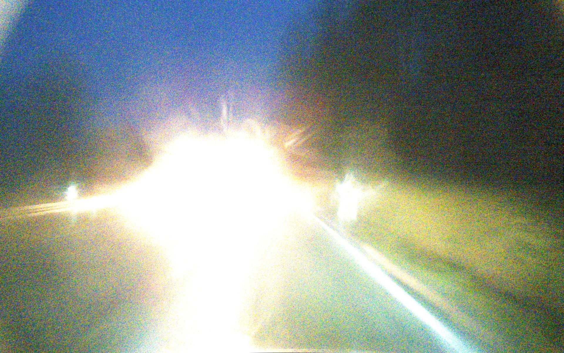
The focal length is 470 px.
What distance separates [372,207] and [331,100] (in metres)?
19.4

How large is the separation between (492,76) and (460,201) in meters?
3.91

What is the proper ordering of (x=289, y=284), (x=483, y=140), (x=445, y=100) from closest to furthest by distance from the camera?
(x=289, y=284), (x=483, y=140), (x=445, y=100)

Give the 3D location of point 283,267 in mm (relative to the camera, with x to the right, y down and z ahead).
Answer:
(-54, 1459, 7722)

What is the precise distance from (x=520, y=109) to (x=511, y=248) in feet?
22.7

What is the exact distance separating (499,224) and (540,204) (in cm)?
102

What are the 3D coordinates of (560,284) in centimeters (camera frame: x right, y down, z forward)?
(341, 131, 591)

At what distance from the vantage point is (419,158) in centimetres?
2148

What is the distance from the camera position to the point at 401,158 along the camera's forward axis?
72.4 ft

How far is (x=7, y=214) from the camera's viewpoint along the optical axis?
10869mm

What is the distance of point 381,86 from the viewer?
3107 centimetres

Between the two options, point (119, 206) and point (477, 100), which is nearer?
point (477, 100)

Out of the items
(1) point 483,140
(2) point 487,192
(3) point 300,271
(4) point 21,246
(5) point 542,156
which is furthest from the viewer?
(1) point 483,140

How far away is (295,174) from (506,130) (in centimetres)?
1205

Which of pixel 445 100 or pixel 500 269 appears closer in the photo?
pixel 500 269

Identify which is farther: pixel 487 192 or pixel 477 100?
pixel 477 100

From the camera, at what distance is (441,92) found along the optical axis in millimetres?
17630

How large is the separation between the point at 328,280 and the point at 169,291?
2323 mm

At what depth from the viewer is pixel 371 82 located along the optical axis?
94.9 ft

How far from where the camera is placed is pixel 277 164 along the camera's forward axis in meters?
23.7

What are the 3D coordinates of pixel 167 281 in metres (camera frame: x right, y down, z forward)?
(-1.73, 1.48, 6.88)

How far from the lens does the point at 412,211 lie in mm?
14144

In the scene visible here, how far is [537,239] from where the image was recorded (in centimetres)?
753
